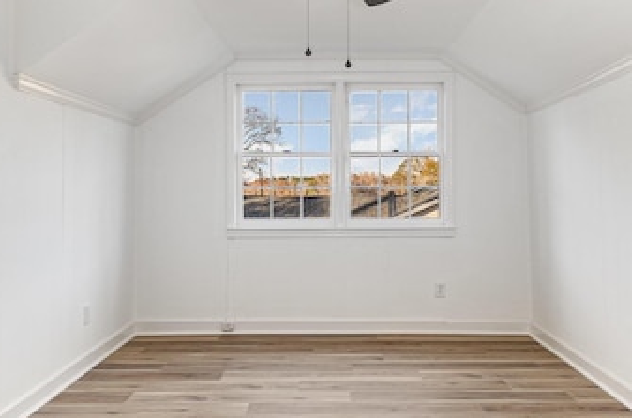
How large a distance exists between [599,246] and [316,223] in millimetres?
2215

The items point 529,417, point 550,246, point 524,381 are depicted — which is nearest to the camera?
point 529,417

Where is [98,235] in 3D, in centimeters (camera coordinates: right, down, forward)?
(-155, 19, 395)

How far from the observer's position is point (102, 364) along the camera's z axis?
3.86 m

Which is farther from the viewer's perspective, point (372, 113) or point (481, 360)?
point (372, 113)

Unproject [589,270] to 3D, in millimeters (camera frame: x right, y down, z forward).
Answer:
(1816, 407, 3540)

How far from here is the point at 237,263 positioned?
4640mm

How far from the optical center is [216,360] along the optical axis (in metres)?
3.92

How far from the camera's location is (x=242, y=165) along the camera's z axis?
187 inches

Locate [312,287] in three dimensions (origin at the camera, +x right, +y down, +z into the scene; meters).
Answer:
(-0.02, 0.67, 4.63)

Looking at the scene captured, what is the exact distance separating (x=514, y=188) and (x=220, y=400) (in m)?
2.93

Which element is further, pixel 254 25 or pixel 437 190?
pixel 437 190

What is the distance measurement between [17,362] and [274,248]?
84.7 inches

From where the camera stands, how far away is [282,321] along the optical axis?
462 cm

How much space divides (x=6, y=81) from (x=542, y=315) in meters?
4.01

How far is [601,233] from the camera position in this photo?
3368 mm

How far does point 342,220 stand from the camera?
4.68 meters

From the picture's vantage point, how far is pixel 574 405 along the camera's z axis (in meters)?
3.02

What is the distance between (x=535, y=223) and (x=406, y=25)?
1.96 m

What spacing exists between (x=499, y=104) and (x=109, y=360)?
3.68 metres

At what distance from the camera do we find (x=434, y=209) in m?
4.71

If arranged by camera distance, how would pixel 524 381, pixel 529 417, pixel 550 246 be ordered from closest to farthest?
pixel 529 417 → pixel 524 381 → pixel 550 246

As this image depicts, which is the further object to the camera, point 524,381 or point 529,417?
point 524,381
